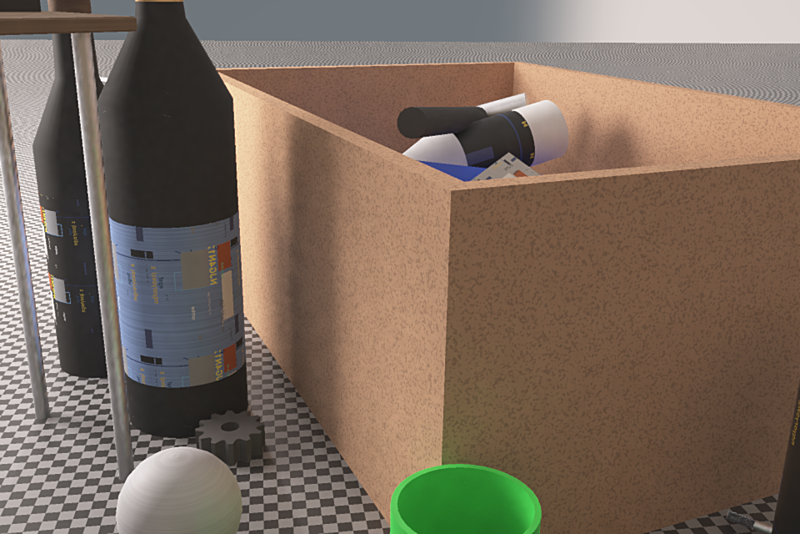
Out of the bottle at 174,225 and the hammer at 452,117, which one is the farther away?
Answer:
The hammer.
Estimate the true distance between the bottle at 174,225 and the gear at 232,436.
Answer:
About 14.7 cm.
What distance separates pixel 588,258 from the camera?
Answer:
About 41.5 cm.
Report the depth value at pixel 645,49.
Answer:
About 461.9 cm.
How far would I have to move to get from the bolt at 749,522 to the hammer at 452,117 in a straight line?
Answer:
About 40.4 cm.
